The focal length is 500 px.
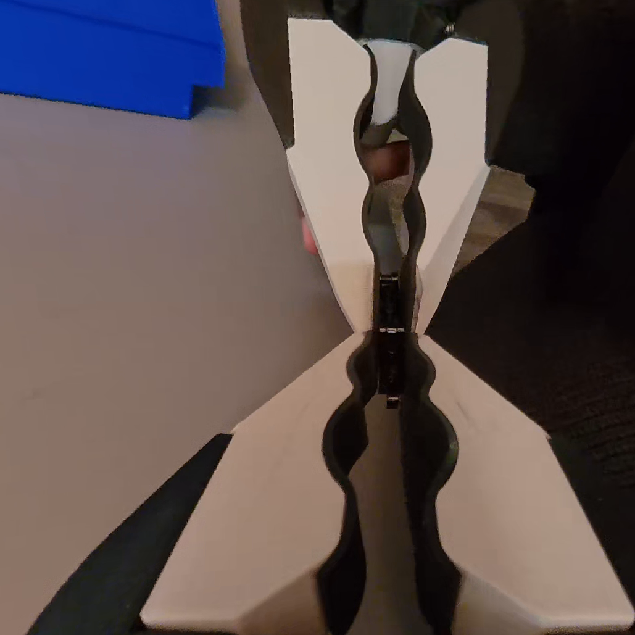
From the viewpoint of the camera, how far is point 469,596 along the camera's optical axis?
61 millimetres

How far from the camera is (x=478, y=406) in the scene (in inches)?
3.86

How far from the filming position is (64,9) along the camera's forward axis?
309 mm

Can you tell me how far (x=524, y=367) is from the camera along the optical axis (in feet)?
0.697

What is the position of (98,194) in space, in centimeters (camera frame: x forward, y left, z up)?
(30.0, 11.1, 6.0)

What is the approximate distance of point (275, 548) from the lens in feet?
0.233

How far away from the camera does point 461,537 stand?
6.8 cm

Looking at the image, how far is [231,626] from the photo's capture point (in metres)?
0.061

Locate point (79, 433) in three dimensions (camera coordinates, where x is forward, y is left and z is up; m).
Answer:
(0.206, 0.090, -0.048)

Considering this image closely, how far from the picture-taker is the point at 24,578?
0.169 m

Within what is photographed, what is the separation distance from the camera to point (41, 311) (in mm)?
242

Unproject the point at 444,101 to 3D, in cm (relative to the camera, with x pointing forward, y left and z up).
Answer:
(16.5, -4.2, 6.7)

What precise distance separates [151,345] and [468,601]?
0.666 ft
